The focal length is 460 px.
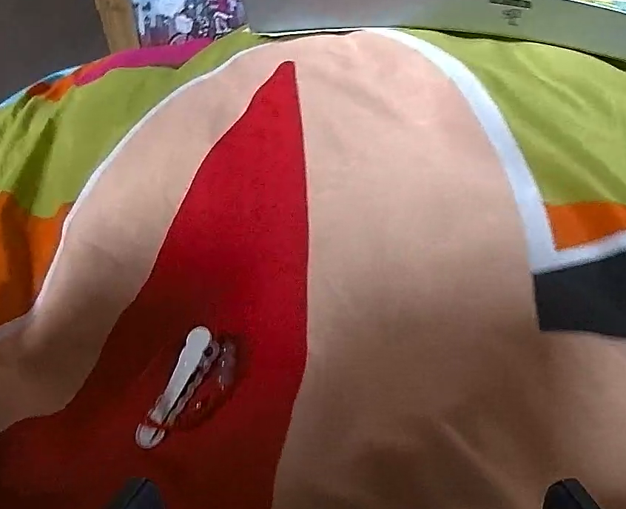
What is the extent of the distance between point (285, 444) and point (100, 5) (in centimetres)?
181.7

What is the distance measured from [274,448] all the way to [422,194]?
13.0cm

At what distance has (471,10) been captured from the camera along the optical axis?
237 mm

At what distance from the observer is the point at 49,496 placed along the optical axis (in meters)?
0.12

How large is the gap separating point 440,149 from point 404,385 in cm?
11.5

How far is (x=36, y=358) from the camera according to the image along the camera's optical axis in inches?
8.45

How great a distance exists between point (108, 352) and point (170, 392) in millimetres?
50

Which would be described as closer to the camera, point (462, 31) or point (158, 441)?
point (158, 441)

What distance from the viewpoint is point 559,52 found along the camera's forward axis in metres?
0.22

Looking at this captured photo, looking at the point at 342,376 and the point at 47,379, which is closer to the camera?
the point at 342,376

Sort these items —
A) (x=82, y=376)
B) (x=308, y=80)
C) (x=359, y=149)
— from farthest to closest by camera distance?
(x=308, y=80) > (x=359, y=149) > (x=82, y=376)

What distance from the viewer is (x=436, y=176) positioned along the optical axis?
0.686ft

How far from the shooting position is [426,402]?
0.520 ft

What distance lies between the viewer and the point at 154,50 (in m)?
0.56

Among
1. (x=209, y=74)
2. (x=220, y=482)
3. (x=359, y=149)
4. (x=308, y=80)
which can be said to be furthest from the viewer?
(x=209, y=74)

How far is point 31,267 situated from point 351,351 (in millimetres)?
230

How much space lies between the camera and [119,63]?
512 millimetres

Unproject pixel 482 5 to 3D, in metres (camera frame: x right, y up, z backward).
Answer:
(0.094, 0.155, -0.231)

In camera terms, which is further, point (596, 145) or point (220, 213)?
point (220, 213)

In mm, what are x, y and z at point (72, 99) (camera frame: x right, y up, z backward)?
(-279, 194, -460)

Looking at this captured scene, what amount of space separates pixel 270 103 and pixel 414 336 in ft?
0.53

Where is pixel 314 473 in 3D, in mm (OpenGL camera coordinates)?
(0, -74, -143)

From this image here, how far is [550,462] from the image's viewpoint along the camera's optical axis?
0.13 m
